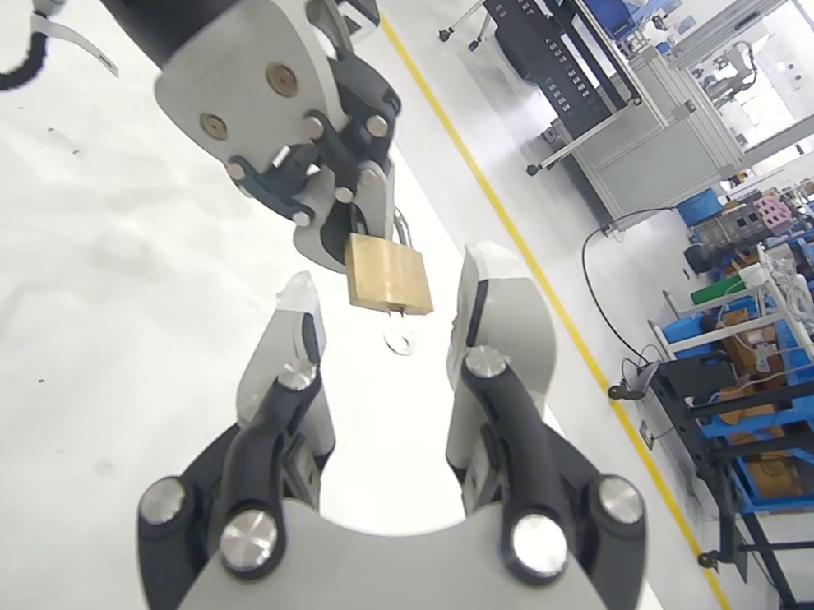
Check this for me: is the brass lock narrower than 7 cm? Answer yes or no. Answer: yes
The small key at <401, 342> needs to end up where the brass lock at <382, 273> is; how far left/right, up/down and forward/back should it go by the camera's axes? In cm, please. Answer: left by 2.4 cm, up by 6.8 cm, back by 21.8 cm
